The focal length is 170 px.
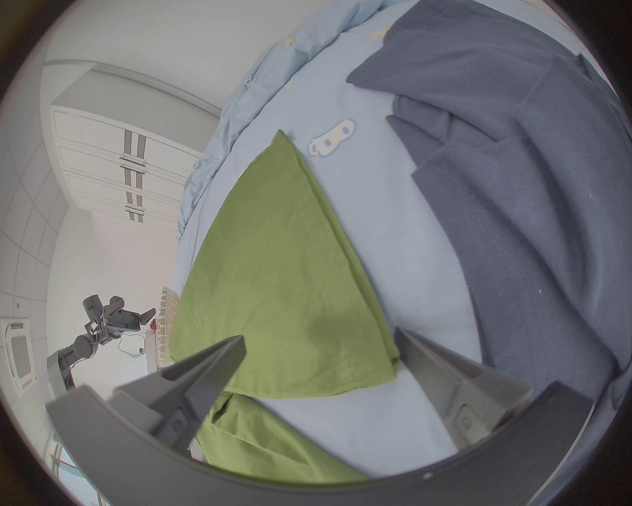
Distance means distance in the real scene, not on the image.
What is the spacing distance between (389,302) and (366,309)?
1.2 cm

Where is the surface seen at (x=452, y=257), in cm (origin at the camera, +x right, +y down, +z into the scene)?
(6.2, 0.2, 6.4)

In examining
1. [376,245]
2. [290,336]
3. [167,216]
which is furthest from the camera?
[167,216]

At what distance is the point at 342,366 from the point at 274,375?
6.4cm

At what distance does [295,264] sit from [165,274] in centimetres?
278.5

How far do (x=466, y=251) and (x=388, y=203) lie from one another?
0.048 metres

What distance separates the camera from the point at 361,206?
0.102m

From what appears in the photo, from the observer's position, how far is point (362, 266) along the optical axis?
93mm

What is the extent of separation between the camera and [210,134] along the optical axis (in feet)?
3.421

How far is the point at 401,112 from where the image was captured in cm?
8.7

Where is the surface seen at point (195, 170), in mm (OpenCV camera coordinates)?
(-544, -374, 631)

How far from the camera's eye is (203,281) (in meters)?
0.243

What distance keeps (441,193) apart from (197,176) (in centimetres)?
82.6

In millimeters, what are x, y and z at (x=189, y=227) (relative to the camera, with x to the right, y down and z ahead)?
(-633, -131, 734)

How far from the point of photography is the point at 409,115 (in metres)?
0.082

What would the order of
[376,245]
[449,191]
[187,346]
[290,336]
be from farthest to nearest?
[187,346]
[290,336]
[376,245]
[449,191]

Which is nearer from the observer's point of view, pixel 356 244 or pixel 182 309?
pixel 356 244

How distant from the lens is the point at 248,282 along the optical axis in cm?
16.5

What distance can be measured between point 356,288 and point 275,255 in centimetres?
8.1

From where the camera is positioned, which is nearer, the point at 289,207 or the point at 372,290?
the point at 372,290

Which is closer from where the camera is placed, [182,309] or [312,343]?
[312,343]

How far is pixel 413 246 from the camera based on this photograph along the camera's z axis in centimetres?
7.7

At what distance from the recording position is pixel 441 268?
6.6 centimetres
